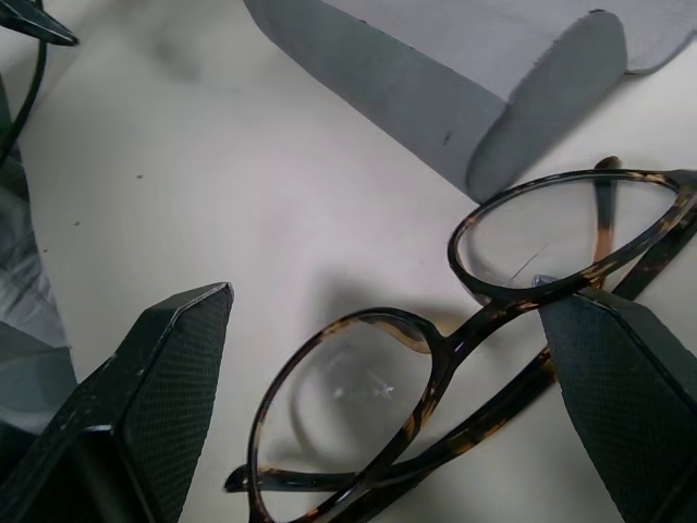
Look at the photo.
Next, the distance between the spot at pixel (667, 128) and the spot at pixel (239, 86). I need it in meters. A rough figure will do.
Answer:
0.17
Given the spot at pixel (239, 86) and the spot at pixel (667, 128), return the one farther from the camera.
Answer:
spot at pixel (239, 86)
How far apart are the spot at pixel (109, 371) and the spot at pixel (646, 117) in real space, point to point? I need it in meters. A rough figure will do.
Answer:
0.14
